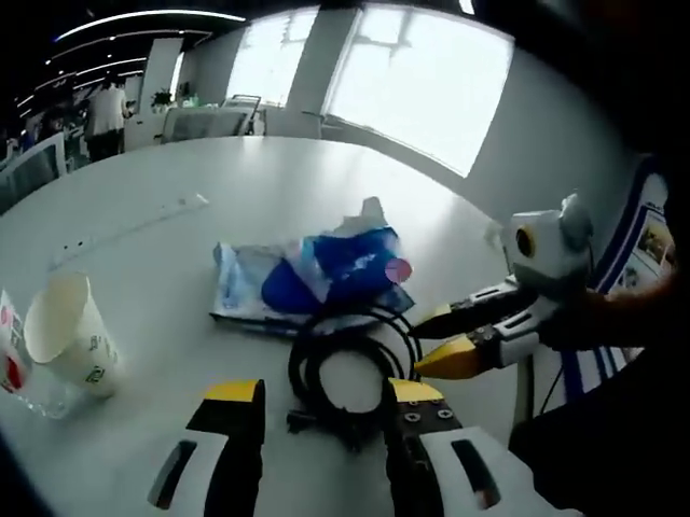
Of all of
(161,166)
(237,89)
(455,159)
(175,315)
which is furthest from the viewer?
(237,89)

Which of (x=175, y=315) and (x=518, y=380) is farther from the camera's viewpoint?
(x=518, y=380)

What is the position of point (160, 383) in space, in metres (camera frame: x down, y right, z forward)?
(0.097, -0.154, 0.140)

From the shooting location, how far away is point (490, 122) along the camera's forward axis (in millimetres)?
1267

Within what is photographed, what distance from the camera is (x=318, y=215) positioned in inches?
15.41

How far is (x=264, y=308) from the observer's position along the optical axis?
0.215m

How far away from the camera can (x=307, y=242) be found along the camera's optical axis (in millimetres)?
237

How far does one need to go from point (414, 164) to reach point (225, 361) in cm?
225.8

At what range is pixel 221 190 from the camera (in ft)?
1.267

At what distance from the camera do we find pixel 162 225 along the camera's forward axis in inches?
10.93

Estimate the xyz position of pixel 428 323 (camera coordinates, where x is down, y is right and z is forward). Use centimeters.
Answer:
(4.2, 7.8, 17.9)

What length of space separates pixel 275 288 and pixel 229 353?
0.269ft

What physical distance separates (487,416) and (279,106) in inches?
141.64

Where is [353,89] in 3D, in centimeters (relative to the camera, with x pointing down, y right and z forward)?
(-206.3, 19.8, 195.7)

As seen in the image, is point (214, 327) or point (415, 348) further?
point (415, 348)

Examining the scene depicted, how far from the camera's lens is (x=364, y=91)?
1.882 m

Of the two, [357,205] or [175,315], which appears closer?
[175,315]

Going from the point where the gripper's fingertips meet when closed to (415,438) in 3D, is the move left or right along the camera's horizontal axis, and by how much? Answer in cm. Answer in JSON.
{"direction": "right", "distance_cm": 2.9}

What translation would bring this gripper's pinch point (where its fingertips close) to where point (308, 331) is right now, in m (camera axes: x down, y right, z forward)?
(0.005, -0.023, 0.091)

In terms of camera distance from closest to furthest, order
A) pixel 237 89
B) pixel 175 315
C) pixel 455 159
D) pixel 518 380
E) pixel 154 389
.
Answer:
pixel 154 389 → pixel 175 315 → pixel 518 380 → pixel 455 159 → pixel 237 89

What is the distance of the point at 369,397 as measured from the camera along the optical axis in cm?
18.5

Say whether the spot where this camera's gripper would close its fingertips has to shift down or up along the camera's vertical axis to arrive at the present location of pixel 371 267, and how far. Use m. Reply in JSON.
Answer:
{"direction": "up", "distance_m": 0.057}

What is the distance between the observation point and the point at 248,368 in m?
0.180

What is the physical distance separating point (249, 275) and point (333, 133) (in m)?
2.611

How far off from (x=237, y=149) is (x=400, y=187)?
1.756 ft

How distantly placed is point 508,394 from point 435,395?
258 millimetres

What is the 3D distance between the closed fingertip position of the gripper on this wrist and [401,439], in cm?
7.0
